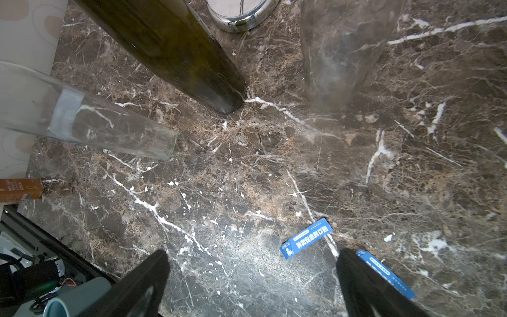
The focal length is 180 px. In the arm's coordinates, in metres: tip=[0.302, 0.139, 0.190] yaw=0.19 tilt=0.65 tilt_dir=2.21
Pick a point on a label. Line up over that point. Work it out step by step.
Label: at (319, 229)
Where the gripper would land: (291, 208)
Error right in the picture ≈ 0.039 m
Error up in the picture ≈ -0.026 m
Picture right, in the arm's axes = (cos(yaw), sin(yaw)) = (cos(0.19), sin(0.19)) = (0.982, 0.189)
Picture up, in the arm's axes = (-sin(yaw), cos(yaw)) = (-0.189, 0.982)
Move = error right × picture right + error up × picture up = 0.039 × (0.982, 0.189) + (-0.026) × (-0.189, 0.982) = (0.043, -0.018) m
New position = tip + move = (0.302, 0.139) + (0.043, -0.018) = (0.345, 0.121) m
Distance to move = √(0.043² + (-0.018)²) = 0.047 m
Lined up to begin with (within 0.02 m)? 0.047 ≥ 0.02, so no
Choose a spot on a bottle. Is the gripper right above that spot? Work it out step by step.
Bottle: at (157, 29)
Where the gripper would land: (291, 208)
Error right in the picture ≈ -0.088 m
Error up in the picture ≈ 0.153 m
Picture right, in the arm's axes = (cos(yaw), sin(yaw)) = (cos(0.19), sin(0.19)) = (0.982, 0.189)
Picture up, in the arm's axes = (-sin(yaw), cos(yaw)) = (-0.189, 0.982)
Move = error right × picture right + error up × picture up = -0.088 × (0.982, 0.189) + 0.153 × (-0.189, 0.982) = (-0.115, 0.134) m
New position = tip + move = (0.302, 0.139) + (-0.115, 0.134) = (0.187, 0.273) m
Distance to move = √((-0.115)² + 0.134²) = 0.177 m
Lined up (within 0.02 m)? 0.177 ≥ 0.02, so no
